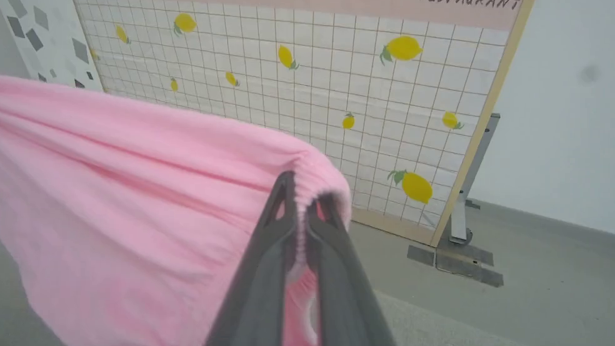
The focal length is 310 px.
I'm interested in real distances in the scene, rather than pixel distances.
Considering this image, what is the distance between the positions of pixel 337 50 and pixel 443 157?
317 millimetres

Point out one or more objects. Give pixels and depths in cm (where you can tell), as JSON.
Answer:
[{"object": "garment", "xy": [109, 190]}, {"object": "lemon-patterned panel", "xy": [296, 84], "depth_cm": 71.3}]

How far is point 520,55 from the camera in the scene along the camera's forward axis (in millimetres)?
643

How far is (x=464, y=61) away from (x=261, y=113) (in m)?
0.477

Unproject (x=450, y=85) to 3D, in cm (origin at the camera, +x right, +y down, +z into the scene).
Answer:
(26.8, -16.5, 58.4)

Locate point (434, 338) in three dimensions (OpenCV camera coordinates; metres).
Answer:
(0.139, 0.183, 0.358)

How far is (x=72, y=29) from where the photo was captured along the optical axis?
35.22 inches

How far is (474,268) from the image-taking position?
0.754m

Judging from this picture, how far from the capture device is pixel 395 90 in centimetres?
62.9

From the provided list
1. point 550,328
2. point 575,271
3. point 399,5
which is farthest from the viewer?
point 575,271

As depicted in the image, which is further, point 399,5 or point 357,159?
point 357,159

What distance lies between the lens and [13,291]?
0.367 metres

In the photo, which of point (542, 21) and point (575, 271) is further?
point (575, 271)

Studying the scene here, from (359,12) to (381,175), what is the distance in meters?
0.376

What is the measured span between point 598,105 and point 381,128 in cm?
44.0

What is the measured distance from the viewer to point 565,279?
2.410 feet

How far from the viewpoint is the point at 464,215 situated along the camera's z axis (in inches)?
33.26

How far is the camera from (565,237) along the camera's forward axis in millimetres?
825
